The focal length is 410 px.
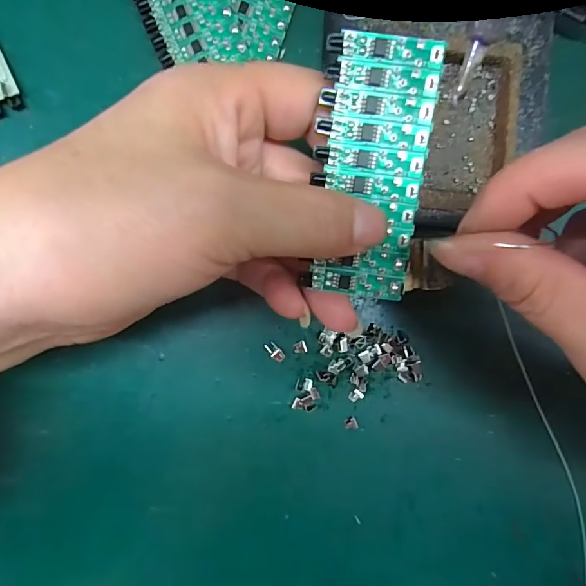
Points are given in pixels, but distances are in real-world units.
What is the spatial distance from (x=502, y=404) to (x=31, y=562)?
216 mm

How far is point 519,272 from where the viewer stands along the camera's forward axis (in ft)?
0.371

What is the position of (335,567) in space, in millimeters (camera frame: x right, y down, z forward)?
(19, 126, 187)

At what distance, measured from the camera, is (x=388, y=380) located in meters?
0.190

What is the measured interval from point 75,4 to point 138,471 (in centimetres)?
20.5

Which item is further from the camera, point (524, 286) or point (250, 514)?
point (250, 514)

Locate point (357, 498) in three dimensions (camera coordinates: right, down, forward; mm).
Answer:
(30, 95, 188)

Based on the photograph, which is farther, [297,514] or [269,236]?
[297,514]

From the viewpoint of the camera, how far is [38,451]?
17.3cm

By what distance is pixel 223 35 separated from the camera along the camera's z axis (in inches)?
6.73

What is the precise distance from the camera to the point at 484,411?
19.5cm

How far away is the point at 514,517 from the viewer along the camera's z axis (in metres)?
0.196

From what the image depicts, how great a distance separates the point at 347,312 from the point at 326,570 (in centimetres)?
12.9

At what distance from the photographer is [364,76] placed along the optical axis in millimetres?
125

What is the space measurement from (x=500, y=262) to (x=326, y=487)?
0.422ft

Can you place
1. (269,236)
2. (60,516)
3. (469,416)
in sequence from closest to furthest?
(269,236)
(60,516)
(469,416)

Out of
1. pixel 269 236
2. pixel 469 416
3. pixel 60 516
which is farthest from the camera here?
pixel 469 416

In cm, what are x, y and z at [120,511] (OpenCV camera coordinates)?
(-7.5, 9.5, 17.7)

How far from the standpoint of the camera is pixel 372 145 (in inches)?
5.10

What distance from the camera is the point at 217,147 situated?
0.376 ft

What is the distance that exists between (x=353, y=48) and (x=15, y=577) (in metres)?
0.232

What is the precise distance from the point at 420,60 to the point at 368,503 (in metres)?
0.180

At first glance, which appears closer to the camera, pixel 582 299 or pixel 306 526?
pixel 582 299
